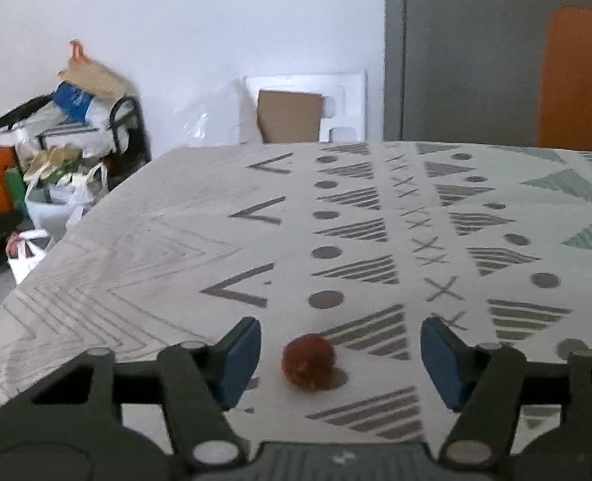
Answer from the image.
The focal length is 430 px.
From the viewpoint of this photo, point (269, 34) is 59 inches away.
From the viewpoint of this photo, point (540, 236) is 10 inches away.
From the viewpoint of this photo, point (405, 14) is 54 inches away.
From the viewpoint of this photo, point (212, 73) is 63 inches away.
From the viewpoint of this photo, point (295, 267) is 10 inches away.
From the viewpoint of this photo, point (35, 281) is 11 inches away.
